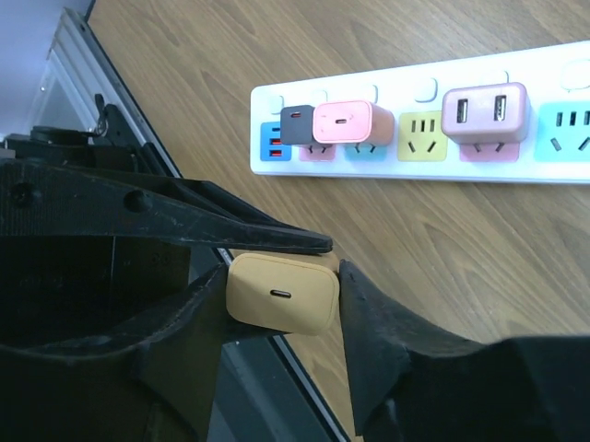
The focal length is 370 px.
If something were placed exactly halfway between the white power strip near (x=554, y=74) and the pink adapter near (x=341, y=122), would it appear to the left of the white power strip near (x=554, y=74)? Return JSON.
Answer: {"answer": "yes"}
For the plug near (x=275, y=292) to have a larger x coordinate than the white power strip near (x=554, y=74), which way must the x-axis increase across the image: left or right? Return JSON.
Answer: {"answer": "left"}
